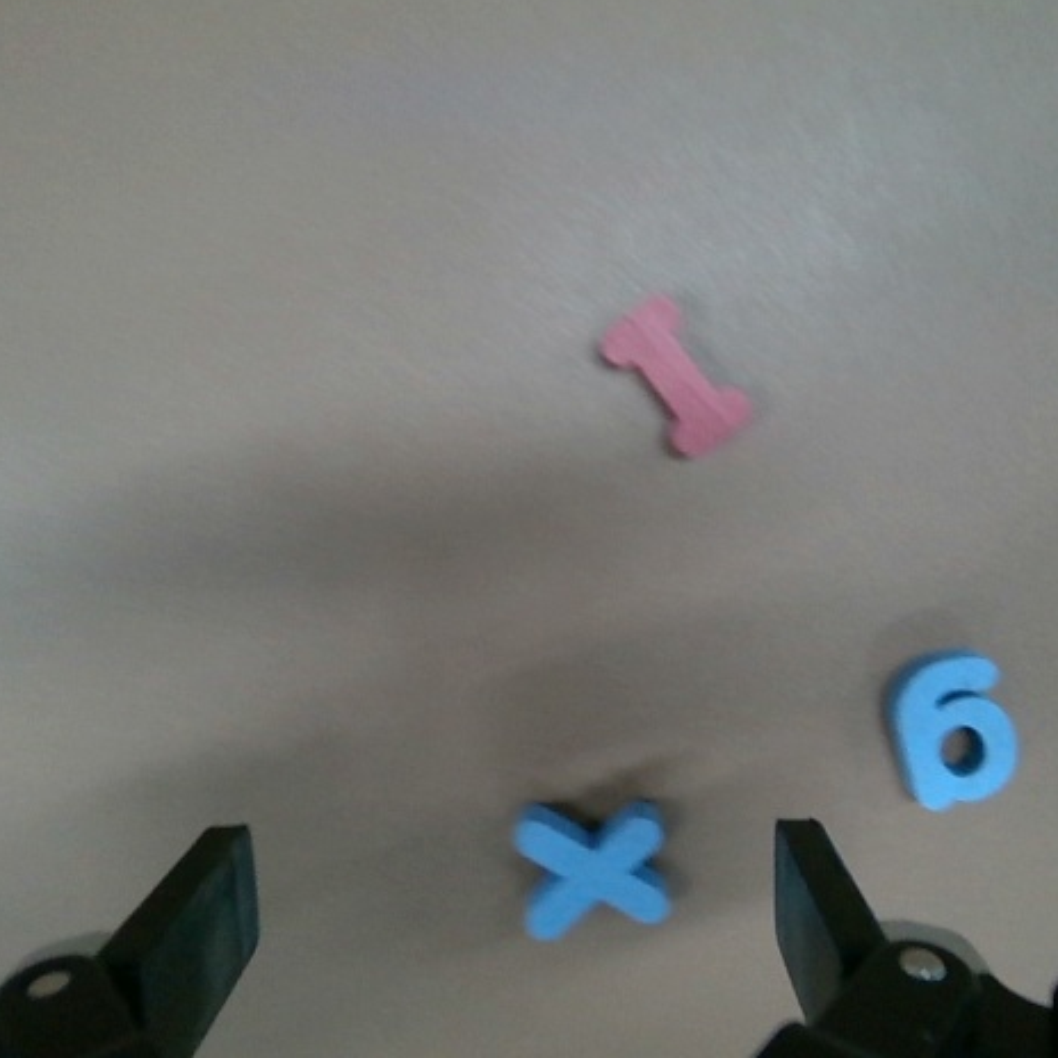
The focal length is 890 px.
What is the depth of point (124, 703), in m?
0.20
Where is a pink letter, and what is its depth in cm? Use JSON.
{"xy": [678, 377], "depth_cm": 18.0}
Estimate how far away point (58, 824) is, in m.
0.20
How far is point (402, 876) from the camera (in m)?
0.20
